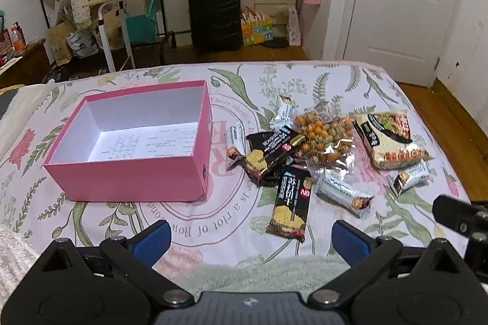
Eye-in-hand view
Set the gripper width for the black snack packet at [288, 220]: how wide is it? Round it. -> 2 in
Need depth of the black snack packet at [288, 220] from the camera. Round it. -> 15 in
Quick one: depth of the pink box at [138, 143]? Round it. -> 20 in
